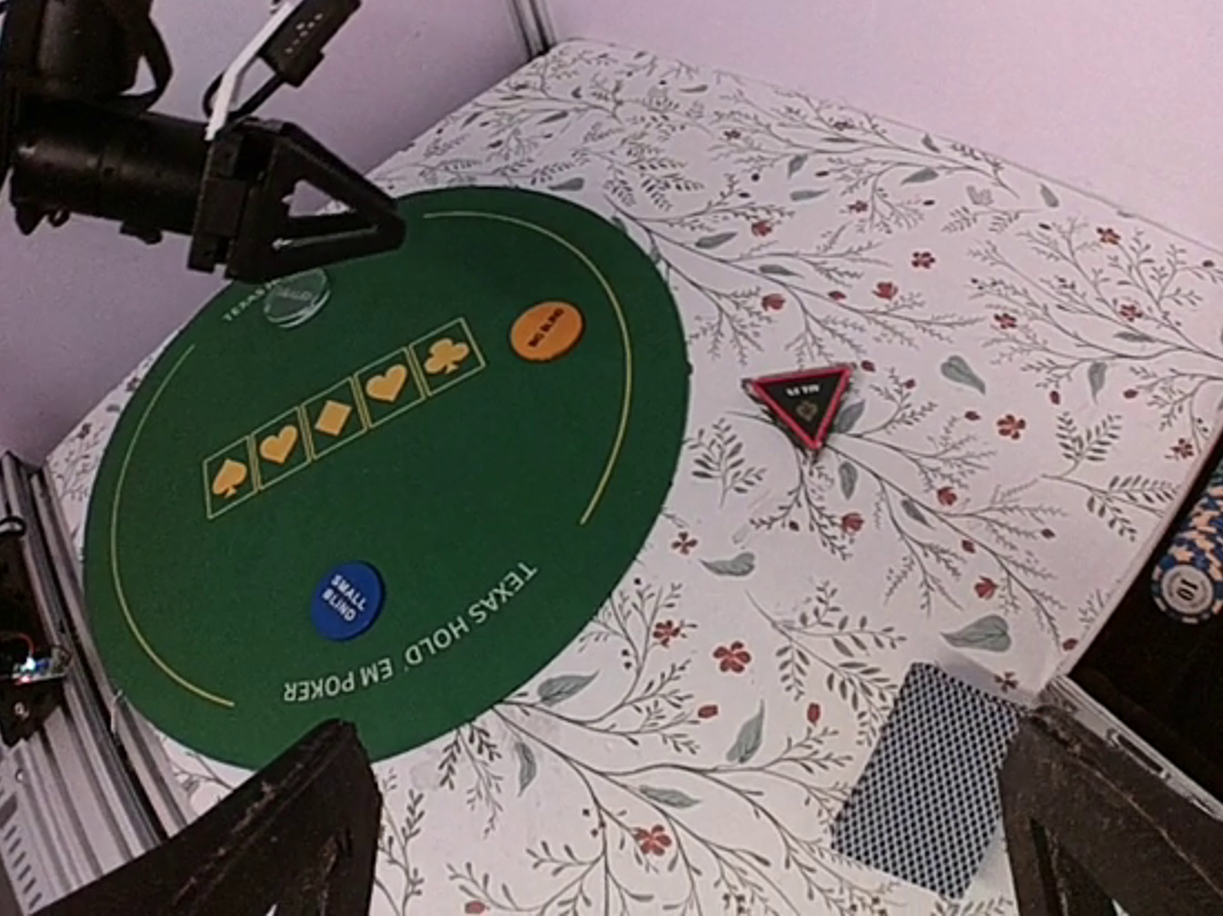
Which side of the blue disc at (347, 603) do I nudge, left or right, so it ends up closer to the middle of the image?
Left.
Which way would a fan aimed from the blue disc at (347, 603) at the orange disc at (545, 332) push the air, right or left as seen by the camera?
Right.
